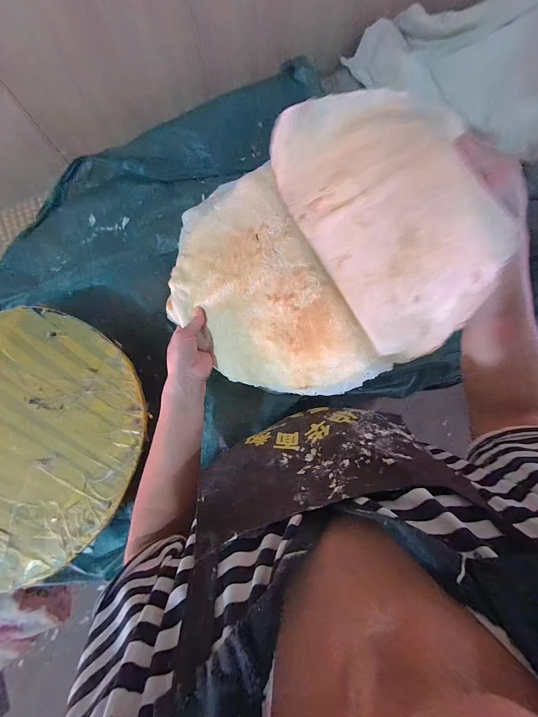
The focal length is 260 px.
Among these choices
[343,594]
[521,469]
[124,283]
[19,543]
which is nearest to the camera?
[343,594]

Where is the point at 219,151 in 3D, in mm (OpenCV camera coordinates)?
(-118, -489, 617)

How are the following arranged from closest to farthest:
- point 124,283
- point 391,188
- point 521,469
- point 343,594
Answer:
point 343,594, point 521,469, point 391,188, point 124,283

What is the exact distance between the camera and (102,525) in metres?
0.385

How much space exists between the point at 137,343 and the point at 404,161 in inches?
20.41

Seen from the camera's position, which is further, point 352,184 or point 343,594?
point 352,184

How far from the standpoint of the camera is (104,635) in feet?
0.671

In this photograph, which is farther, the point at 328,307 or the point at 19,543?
the point at 19,543

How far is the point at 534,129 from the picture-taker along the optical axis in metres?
0.563

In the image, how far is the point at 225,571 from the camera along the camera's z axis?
19.1 cm

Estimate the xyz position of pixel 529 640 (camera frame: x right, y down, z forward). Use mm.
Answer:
(121, 130, 121)

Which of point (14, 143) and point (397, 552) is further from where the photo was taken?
point (14, 143)

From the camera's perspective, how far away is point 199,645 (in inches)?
6.10

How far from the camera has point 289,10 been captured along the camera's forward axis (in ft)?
1.999

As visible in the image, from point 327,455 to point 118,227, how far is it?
647 mm

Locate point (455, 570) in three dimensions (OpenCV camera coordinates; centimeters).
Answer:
(10.3, 11.7, 14.5)

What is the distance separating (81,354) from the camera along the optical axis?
43.4 cm

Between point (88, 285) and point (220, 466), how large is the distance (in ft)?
1.626

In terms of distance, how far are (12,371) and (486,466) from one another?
653 mm

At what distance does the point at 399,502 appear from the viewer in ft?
0.656

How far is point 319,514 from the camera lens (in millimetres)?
206

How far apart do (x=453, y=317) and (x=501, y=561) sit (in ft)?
0.640

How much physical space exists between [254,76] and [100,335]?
75.3 centimetres
